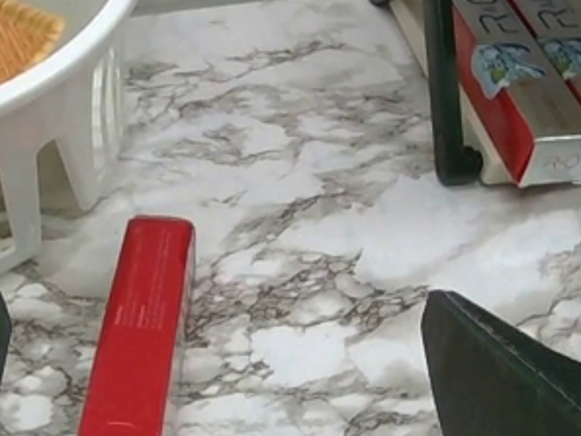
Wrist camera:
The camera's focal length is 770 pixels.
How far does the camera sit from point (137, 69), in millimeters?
605 millimeters
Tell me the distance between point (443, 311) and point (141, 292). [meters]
0.297 meters
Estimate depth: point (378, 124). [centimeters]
58.9 centimeters
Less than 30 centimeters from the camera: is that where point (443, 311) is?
yes
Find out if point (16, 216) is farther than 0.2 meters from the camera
yes
